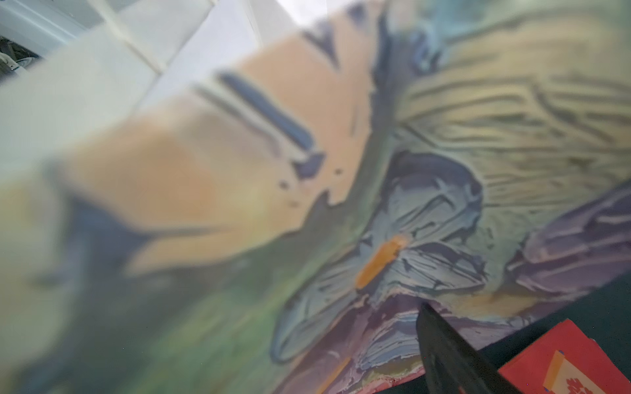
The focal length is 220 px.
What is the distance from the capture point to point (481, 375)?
6.2 cm

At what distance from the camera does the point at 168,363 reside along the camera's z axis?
0.154m

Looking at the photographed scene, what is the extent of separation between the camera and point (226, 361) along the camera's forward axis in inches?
4.82

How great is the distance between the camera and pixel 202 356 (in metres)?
0.069

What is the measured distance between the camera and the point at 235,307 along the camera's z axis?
0.462 ft

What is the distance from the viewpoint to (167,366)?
153mm

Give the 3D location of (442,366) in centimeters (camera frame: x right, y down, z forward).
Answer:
(4.2, 5.7, 7.8)

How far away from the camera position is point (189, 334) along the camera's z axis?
6.13 inches

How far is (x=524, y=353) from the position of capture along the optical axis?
0.195m

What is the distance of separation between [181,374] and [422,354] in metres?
0.085

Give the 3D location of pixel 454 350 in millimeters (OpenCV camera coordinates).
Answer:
(42, 47, 71)

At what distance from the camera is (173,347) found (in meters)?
0.156

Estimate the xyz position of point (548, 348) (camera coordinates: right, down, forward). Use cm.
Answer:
(19.5, 12.8, 19.3)
